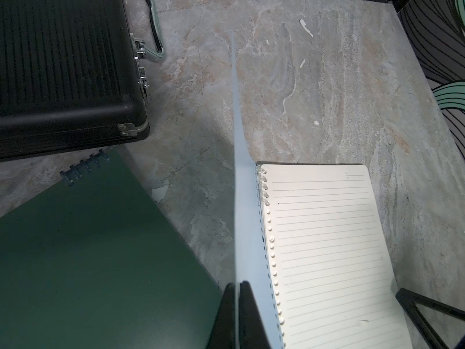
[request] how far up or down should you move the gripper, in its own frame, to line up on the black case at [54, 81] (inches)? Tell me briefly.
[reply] Move the gripper 3.2 inches up.
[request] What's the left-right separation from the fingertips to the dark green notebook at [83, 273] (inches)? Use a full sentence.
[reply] Lining my fingers up with the dark green notebook at [83, 273] takes a sideways move of 5.7 inches left.
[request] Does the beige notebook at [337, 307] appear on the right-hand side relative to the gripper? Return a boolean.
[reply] True
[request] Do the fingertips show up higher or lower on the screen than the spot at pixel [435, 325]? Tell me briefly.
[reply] The fingertips are higher in the photo.
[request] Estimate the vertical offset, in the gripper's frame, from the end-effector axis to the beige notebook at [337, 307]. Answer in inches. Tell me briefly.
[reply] You'd move 5.9 inches down.
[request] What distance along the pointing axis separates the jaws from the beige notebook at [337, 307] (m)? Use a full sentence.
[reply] To be level with the beige notebook at [337, 307], the gripper must still advance 0.082 metres.
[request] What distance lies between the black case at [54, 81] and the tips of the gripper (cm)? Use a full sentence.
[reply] The distance separating the black case at [54, 81] from the fingertips is 20.7 centimetres.
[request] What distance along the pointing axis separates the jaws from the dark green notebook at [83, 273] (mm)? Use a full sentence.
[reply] Along the gripper's pointing direction, the dark green notebook at [83, 273] lies ahead of the fingertips by 62 millimetres.
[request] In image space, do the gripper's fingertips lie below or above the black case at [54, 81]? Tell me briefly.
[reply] In the picture, the gripper's fingertips are below the black case at [54, 81].
